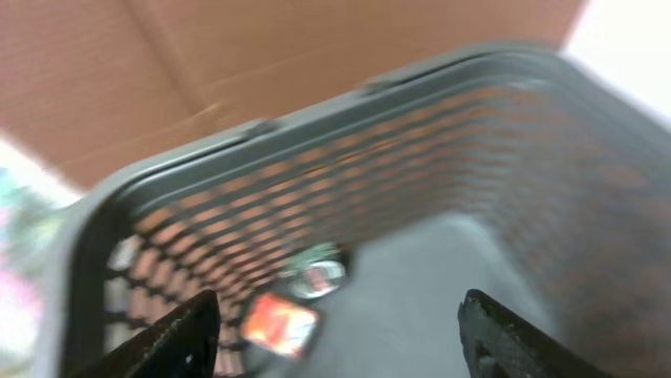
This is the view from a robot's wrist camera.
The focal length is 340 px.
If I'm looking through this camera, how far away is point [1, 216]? 0.592 m from the camera.
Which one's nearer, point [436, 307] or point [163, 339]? Going with point [163, 339].
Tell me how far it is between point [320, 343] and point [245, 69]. It comes to 0.346 m.
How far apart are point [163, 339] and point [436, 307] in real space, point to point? Looks like 0.405 m.
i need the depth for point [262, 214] Estimated at 0.347 m.
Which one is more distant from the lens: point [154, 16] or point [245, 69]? Point [245, 69], it's more distant.
